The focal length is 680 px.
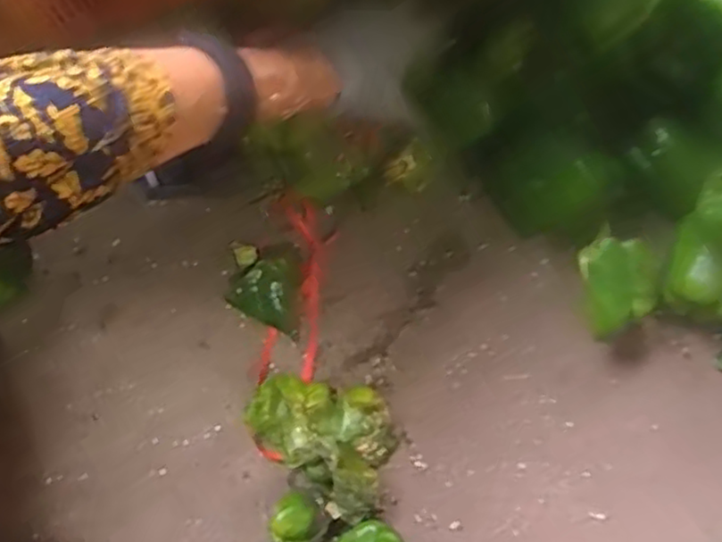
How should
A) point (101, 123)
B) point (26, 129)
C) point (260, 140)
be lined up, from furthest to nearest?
point (260, 140)
point (101, 123)
point (26, 129)

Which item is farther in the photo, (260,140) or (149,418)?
(149,418)

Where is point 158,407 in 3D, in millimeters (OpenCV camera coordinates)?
(-182, 122, 606)

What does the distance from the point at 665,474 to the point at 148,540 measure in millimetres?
463

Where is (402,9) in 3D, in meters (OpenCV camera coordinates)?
(0.031, -0.199, 0.516)

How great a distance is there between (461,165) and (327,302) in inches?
7.04

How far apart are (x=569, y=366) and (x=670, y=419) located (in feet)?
0.331

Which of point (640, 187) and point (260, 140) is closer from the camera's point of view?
point (260, 140)

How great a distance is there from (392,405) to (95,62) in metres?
0.422

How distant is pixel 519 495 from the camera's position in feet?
2.023

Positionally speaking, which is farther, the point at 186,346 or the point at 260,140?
the point at 186,346

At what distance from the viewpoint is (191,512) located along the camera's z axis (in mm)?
599

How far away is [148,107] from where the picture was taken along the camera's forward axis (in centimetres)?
29.9

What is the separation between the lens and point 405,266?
640mm

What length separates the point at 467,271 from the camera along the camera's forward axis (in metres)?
0.642

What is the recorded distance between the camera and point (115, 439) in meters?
0.603

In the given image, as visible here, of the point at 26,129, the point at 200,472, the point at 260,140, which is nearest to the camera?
the point at 26,129

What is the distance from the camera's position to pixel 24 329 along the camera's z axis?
60.9 centimetres

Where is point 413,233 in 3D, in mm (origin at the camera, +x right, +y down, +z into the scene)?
(48, -36, 642)

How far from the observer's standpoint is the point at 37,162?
9.99 inches

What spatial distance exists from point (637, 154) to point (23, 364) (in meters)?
0.583

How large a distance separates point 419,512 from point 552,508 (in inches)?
4.69

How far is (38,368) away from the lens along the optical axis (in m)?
0.607
